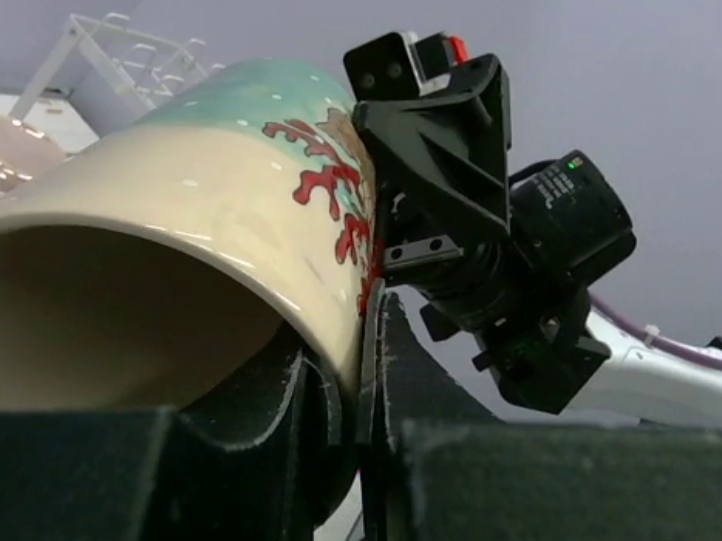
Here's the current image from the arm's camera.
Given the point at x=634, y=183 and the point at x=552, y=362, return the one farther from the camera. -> The point at x=634, y=183.
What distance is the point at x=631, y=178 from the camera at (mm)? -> 726 mm.
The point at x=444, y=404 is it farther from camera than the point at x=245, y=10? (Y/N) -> N.
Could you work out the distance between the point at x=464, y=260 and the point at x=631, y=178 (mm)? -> 521 mm.
